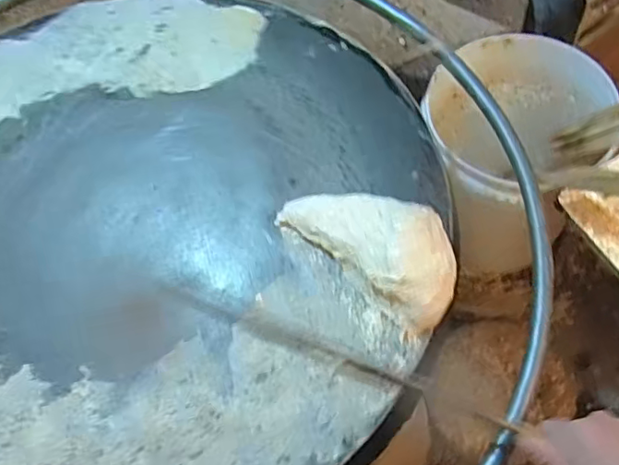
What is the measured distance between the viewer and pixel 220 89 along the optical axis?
2.210ft

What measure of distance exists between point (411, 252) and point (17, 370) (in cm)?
36.0

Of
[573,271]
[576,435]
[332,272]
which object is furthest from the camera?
[573,271]

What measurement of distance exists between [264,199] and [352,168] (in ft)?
0.31

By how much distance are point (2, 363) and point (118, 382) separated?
4.26 inches

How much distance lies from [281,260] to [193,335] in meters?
0.10

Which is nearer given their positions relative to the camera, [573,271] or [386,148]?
[386,148]

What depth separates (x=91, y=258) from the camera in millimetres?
581

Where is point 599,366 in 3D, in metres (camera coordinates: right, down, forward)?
(0.680, 0.316, 1.297)

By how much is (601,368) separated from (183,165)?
112.1cm

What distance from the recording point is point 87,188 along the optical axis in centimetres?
62.6

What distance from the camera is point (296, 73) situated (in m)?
0.67

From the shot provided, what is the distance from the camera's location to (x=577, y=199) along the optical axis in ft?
2.39

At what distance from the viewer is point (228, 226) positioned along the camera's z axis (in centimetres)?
58.2

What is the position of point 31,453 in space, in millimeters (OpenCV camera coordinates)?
(-224, 181, 504)

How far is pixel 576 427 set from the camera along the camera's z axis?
413 mm

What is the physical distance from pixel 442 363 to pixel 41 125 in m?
0.79

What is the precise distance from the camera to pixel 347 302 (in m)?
0.53

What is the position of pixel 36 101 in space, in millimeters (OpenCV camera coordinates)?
(-303, -146, 702)

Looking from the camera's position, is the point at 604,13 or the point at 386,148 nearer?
the point at 386,148

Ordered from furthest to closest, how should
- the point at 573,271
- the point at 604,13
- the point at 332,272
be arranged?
the point at 573,271, the point at 604,13, the point at 332,272

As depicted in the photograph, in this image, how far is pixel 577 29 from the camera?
1154mm
